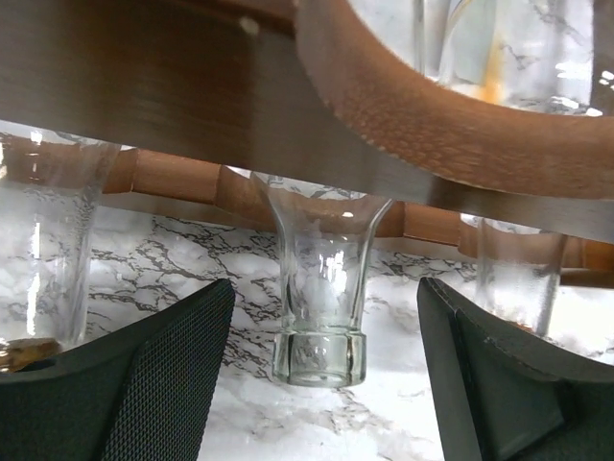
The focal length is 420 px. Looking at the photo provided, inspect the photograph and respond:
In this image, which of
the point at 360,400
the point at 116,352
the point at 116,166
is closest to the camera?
the point at 116,352

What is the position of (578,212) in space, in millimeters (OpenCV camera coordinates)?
(49, -3, 70)

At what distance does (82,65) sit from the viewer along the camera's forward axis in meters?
0.044

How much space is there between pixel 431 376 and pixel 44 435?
0.360 ft

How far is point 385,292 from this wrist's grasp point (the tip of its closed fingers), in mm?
60

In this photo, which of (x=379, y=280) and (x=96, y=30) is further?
(x=379, y=280)

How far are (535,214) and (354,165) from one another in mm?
38

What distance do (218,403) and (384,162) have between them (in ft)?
0.493

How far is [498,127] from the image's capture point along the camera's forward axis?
6.2 centimetres

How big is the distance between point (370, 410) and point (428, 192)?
154 millimetres

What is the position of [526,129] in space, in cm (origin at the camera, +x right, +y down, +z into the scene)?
(3.5, -1.6, 6.3)

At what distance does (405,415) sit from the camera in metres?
0.197

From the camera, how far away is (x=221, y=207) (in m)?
0.145

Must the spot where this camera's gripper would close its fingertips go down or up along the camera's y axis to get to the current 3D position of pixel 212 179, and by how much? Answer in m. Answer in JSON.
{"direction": "up", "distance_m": 0.037}

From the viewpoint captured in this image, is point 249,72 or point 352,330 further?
point 352,330

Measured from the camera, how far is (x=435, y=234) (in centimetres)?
16.3

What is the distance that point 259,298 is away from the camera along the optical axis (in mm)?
183

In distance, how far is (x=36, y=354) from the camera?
0.366 ft

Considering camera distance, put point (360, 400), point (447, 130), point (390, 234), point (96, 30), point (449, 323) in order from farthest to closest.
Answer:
point (360, 400), point (390, 234), point (449, 323), point (447, 130), point (96, 30)

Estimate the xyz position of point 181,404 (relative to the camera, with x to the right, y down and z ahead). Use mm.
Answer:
(-31, 43, 105)

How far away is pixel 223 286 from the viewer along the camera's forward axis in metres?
0.143

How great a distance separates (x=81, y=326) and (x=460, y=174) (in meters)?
0.114

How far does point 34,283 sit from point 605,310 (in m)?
0.285

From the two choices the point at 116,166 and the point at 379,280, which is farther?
the point at 379,280

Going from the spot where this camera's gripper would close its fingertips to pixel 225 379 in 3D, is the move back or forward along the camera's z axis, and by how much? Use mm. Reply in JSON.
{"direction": "forward", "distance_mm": 28}

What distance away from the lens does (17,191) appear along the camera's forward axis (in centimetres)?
11.7

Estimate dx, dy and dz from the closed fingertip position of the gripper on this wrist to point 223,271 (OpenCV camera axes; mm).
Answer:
(-42, -3, 31)
